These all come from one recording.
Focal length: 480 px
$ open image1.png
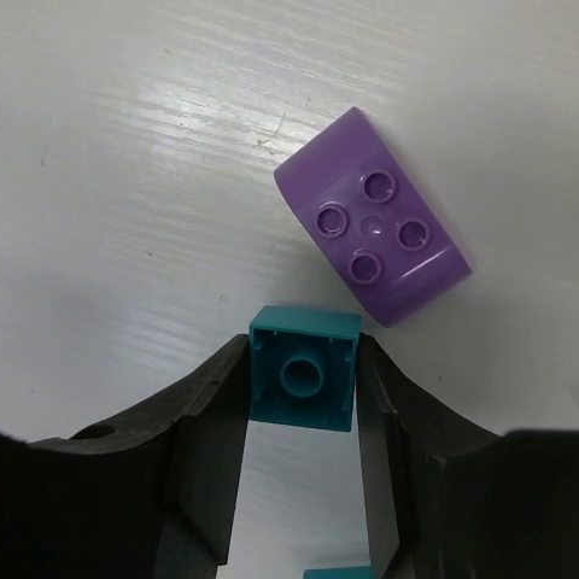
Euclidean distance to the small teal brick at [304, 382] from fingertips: 0.6 inches.
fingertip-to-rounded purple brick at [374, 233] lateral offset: Right by 0.8 inches.
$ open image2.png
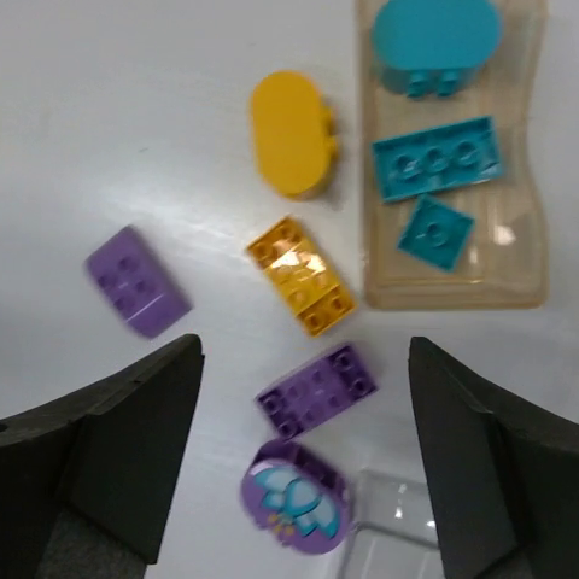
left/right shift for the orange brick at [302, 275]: Left by 0.2 inches.
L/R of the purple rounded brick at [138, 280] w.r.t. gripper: Left.
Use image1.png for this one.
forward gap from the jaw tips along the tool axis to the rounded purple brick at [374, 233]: 0.6 inches.
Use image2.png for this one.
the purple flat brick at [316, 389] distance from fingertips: 4.6 inches.
